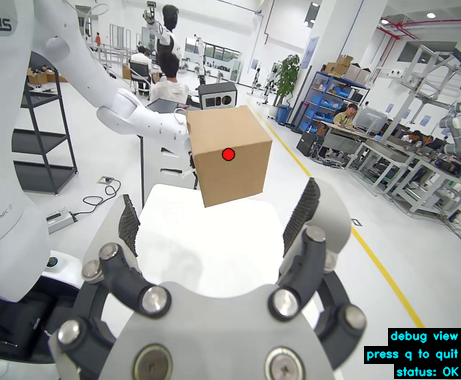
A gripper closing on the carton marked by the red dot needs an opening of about three inches.
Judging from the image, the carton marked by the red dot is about five inches long.
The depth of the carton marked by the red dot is seven inches.
